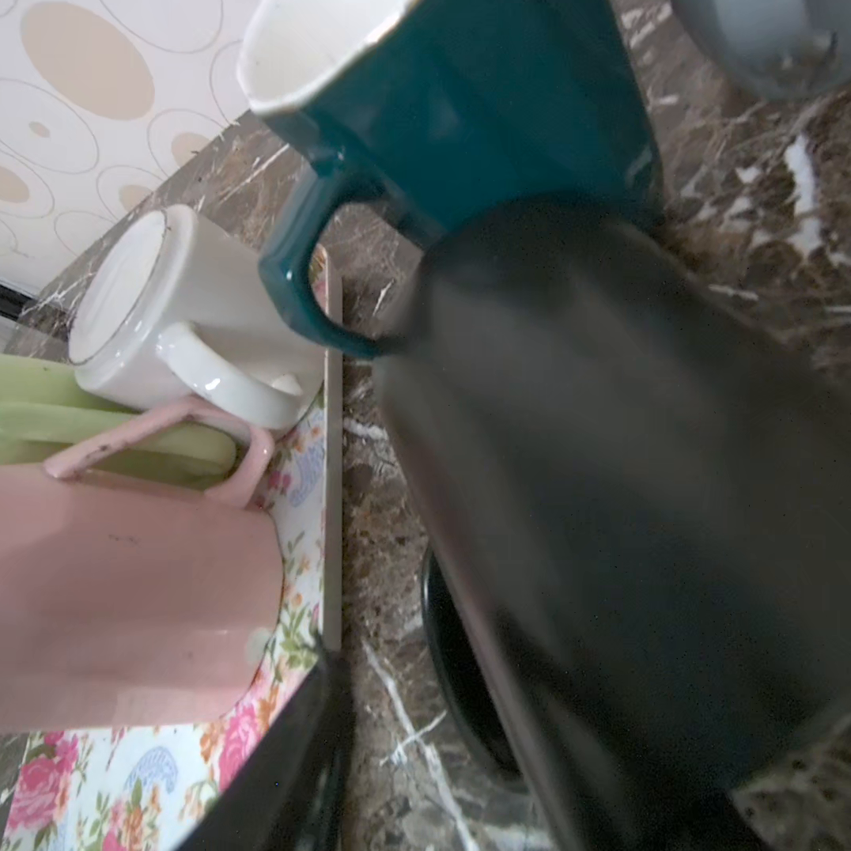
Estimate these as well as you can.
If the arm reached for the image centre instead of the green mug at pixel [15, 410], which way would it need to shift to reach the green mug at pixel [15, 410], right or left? left
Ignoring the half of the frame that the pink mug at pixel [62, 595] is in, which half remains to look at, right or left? right
